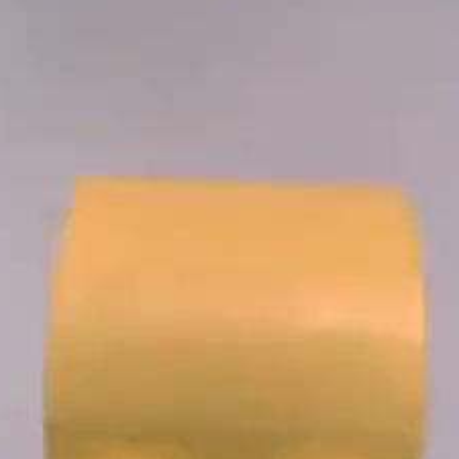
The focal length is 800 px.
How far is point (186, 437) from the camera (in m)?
0.07
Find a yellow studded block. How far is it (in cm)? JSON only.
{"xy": [235, 351], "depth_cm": 6.5}
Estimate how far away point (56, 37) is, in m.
0.34
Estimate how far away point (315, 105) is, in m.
0.33
